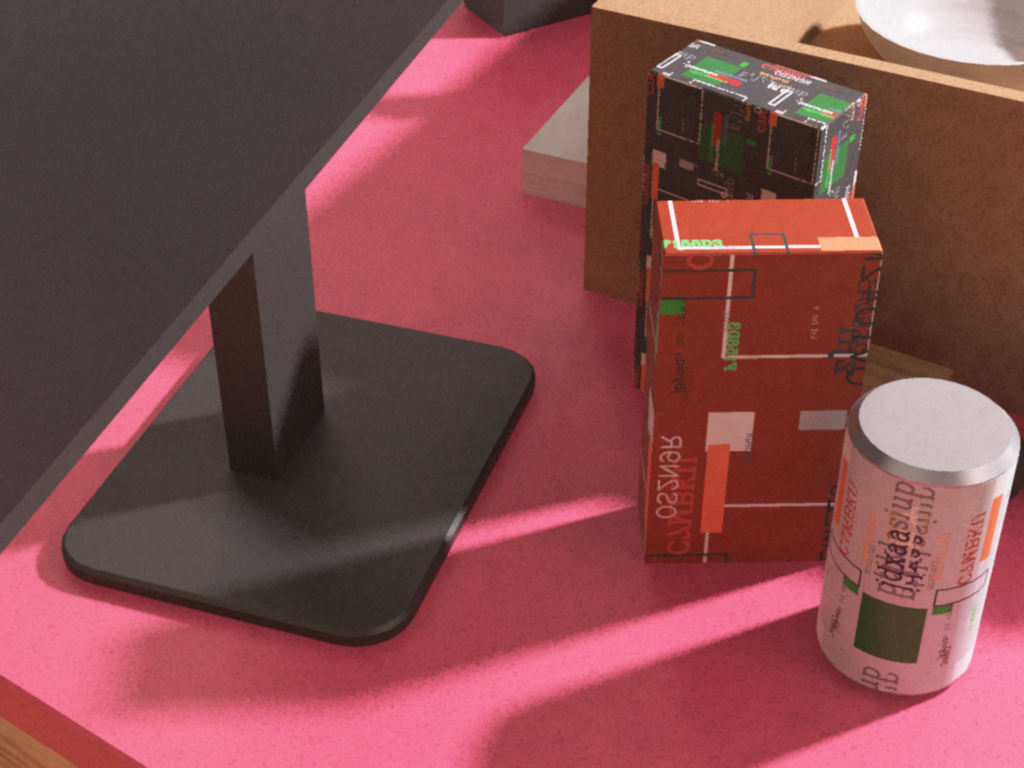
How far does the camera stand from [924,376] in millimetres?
795

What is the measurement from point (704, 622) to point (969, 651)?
0.112m

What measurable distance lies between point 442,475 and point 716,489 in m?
0.137

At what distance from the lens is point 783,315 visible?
0.692 metres

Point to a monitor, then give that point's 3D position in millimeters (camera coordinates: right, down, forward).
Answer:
[139,247], at (-133, -49, 610)

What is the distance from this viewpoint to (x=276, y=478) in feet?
2.642

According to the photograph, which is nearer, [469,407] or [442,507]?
[442,507]

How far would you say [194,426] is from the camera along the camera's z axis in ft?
2.752

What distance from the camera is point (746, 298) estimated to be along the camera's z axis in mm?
686

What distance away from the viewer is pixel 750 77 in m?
0.764

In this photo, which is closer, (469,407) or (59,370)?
(59,370)

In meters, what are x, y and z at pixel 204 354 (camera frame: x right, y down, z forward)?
(-0.163, -0.016, 0.903)

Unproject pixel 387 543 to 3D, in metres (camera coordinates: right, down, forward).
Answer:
(-0.056, 0.072, 0.771)

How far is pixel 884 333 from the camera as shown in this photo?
0.872 metres

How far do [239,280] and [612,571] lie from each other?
21.1 centimetres

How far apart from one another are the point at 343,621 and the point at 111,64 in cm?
27.3

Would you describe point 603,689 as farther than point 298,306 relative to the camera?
No

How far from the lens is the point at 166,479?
80.7 centimetres
